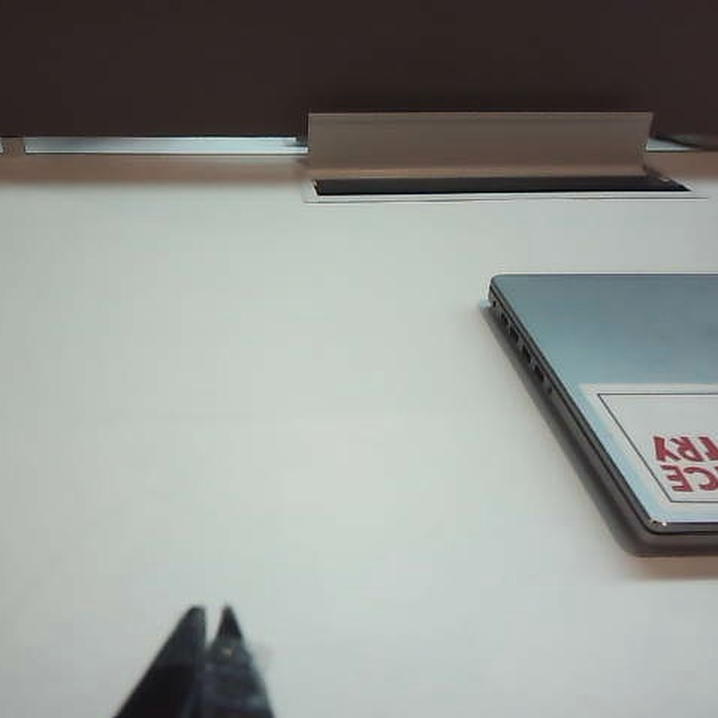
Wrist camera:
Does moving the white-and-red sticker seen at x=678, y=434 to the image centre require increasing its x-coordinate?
No
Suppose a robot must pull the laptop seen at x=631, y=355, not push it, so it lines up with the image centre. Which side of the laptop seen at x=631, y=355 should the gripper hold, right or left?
Left
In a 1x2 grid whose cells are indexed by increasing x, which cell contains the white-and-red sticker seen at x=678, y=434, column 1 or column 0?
Column 1
